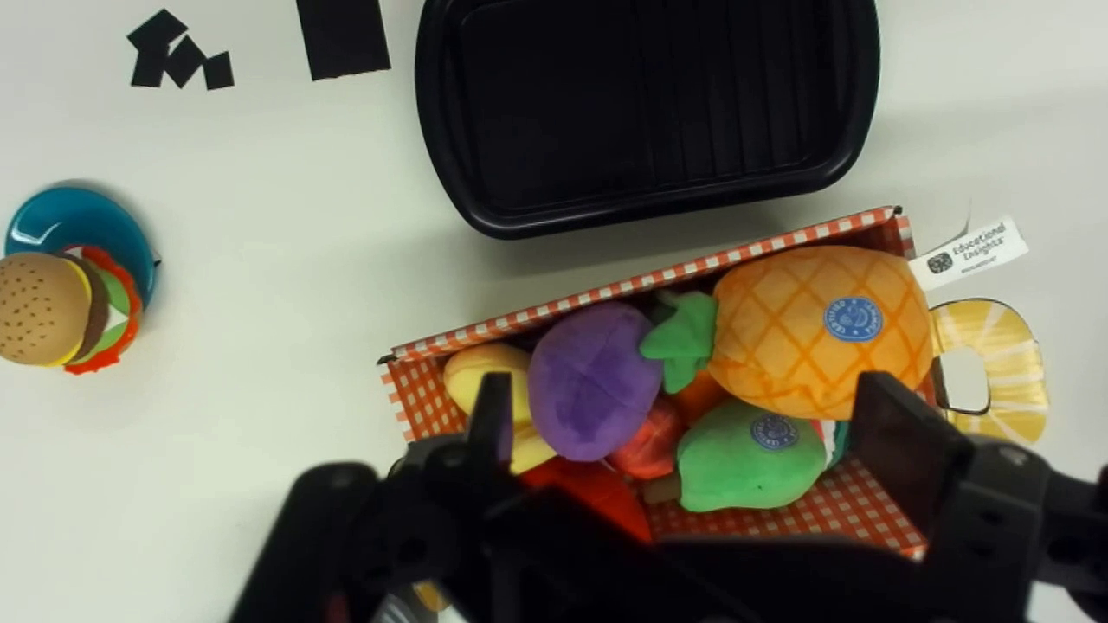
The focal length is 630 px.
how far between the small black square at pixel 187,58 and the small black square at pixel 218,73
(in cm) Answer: 2.1 centimeters
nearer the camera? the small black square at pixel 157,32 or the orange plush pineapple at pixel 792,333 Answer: The orange plush pineapple
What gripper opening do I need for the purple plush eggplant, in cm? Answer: 6.6 centimeters
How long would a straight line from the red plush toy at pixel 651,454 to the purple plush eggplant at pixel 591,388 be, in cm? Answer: 7.1 centimeters
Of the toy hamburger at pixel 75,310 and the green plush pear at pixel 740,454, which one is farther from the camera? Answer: The toy hamburger
